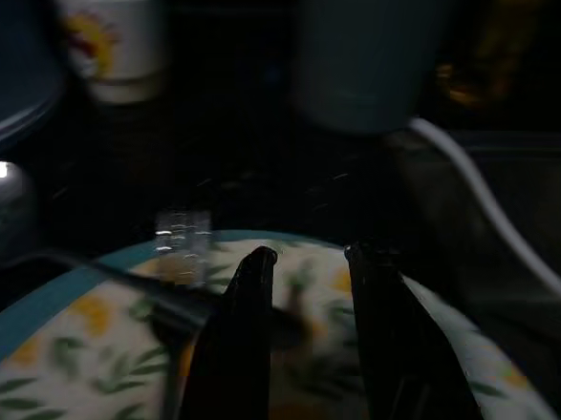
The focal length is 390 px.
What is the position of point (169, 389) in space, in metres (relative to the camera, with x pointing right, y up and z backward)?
(-0.038, -0.061, -0.133)

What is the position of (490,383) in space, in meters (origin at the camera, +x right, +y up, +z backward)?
(0.076, -0.063, -0.141)

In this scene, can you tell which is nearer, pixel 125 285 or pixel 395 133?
pixel 125 285

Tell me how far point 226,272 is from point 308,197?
0.326 ft

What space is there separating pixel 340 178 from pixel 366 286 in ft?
0.626

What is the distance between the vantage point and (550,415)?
0.453 feet

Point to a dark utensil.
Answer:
(163, 304)

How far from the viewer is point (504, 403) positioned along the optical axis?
5.34 inches

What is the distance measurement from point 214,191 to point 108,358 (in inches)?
4.84

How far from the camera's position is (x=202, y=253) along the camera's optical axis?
17.4 cm

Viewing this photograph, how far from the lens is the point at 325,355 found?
0.465ft

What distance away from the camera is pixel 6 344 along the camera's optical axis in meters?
0.137

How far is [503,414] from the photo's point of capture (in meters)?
0.132

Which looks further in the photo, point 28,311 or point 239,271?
point 28,311

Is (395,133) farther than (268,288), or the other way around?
(395,133)

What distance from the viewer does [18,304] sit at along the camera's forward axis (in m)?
0.148

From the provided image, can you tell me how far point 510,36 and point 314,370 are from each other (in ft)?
1.231

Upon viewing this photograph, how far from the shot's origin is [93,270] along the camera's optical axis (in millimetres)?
159
